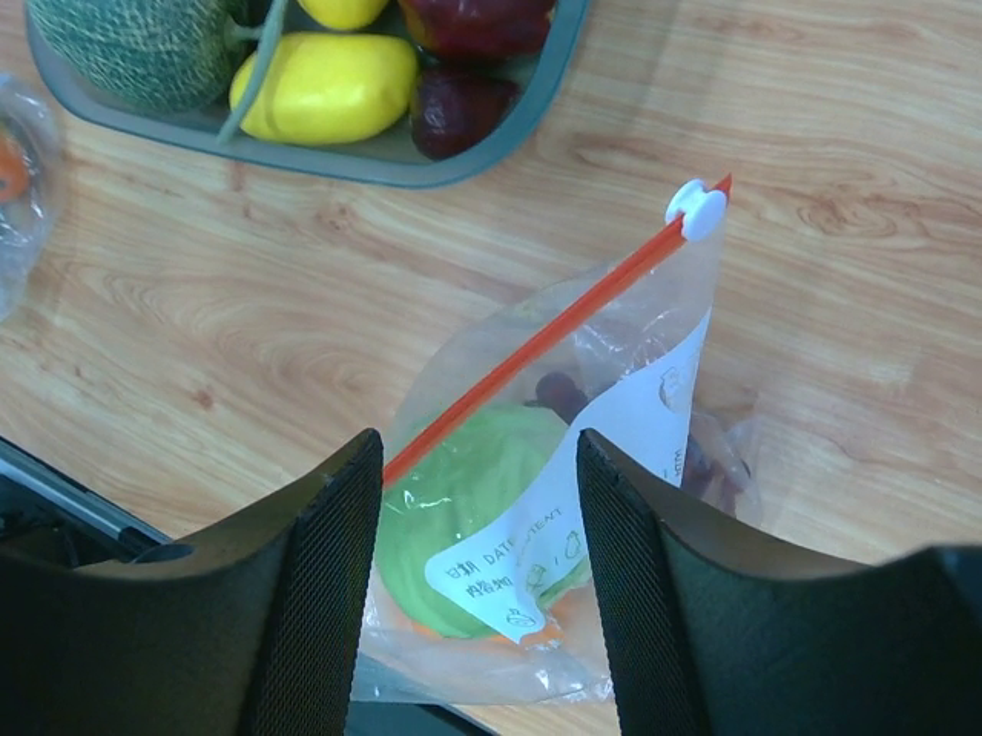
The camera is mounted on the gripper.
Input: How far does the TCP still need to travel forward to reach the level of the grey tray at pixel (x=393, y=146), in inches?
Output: 10.1 in
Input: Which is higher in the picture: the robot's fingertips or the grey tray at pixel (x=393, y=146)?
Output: the grey tray at pixel (x=393, y=146)
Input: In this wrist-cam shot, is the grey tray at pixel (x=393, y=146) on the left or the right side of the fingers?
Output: left
